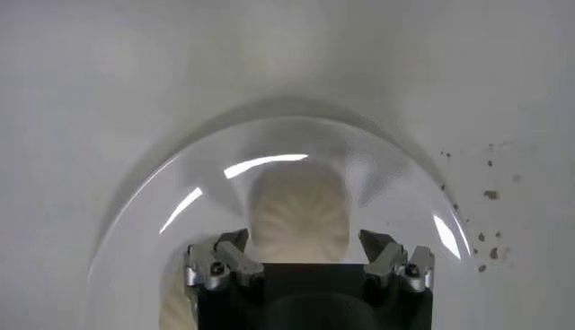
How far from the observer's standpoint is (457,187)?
27.3 centimetres

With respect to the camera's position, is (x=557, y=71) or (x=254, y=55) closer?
(x=254, y=55)

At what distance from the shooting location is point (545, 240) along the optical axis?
28.3cm

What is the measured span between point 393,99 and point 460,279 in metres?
0.172

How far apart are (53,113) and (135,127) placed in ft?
0.208

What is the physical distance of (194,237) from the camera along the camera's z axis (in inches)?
9.26

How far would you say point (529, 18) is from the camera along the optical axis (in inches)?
11.13

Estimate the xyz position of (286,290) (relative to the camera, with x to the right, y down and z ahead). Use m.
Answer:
(-0.002, 0.060, 0.142)

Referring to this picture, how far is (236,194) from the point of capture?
0.237 m

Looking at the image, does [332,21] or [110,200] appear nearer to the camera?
[110,200]

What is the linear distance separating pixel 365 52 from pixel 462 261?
8.11 inches

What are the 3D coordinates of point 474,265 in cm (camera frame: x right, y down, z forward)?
(16.4, 8.9, 26.0)

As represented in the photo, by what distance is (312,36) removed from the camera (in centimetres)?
25.8

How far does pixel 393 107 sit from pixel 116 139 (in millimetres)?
239

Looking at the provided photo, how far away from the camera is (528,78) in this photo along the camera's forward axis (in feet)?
0.926

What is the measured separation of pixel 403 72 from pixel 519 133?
5.12 inches

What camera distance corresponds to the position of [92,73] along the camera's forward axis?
23.7cm

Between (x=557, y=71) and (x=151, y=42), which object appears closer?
(x=151, y=42)

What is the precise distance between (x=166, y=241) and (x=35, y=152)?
0.126 meters

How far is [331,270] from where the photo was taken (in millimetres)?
157

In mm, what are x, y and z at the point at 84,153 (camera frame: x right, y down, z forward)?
(-166, -10, 235)
